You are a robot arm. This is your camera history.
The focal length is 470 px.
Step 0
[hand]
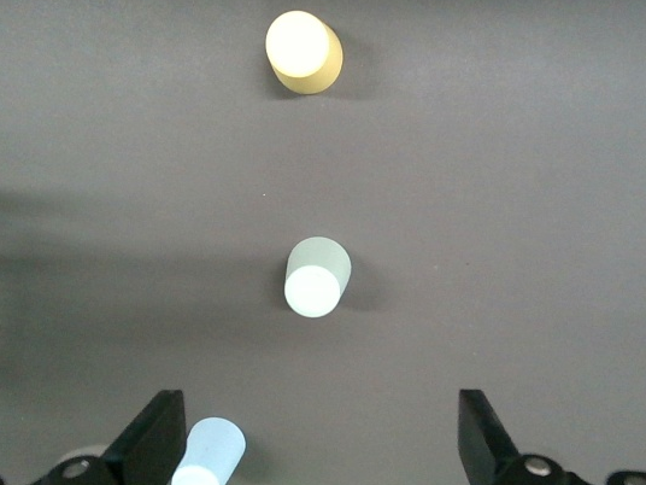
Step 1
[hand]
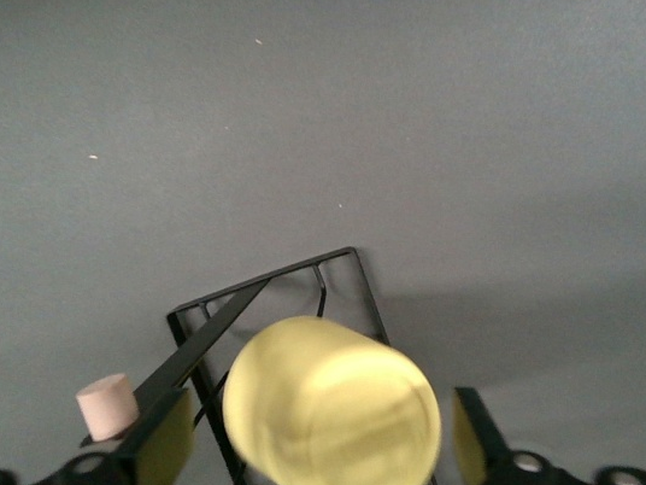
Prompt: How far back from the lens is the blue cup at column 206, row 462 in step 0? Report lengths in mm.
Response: 541

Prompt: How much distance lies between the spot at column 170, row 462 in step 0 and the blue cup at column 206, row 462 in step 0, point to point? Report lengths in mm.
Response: 450

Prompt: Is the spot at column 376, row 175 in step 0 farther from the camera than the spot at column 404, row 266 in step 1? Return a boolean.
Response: true

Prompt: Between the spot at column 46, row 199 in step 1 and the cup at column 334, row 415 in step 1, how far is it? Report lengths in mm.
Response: 261

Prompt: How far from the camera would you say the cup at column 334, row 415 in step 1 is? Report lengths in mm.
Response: 138

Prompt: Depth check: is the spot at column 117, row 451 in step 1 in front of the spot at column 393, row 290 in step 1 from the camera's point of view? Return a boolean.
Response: true

